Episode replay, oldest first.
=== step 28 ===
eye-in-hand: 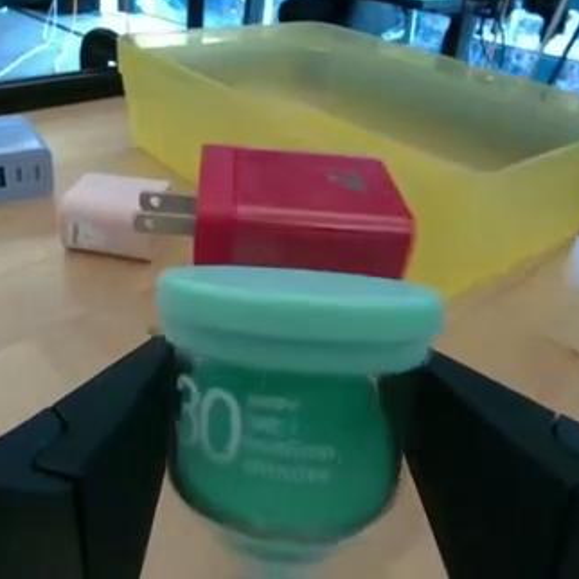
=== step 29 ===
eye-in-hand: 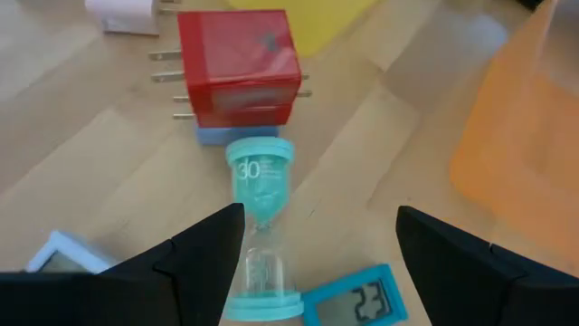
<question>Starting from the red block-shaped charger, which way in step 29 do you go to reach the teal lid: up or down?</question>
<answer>Down</answer>
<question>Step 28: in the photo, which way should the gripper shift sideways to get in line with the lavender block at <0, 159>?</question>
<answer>Left</answer>
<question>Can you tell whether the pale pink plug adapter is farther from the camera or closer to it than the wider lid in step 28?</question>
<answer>Farther</answer>
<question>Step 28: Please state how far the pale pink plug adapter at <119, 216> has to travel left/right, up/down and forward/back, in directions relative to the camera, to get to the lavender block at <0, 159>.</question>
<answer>Left 6.9 cm; up 3.3 cm; forward 4.1 cm</answer>
